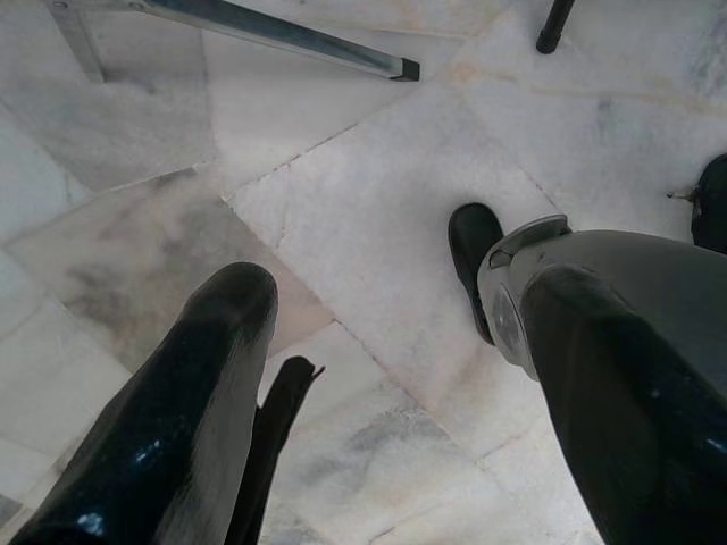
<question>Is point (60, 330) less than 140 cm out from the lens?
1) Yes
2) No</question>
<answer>1</answer>
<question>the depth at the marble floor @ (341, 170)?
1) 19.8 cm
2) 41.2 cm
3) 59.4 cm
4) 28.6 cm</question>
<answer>3</answer>
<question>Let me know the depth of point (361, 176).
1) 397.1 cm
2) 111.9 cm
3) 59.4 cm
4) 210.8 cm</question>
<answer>3</answer>
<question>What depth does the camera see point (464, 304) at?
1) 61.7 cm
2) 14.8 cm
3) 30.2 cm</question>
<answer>1</answer>
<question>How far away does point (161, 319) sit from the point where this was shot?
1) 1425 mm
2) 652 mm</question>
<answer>2</answer>
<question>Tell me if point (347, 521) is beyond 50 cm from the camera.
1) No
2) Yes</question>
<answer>2</answer>
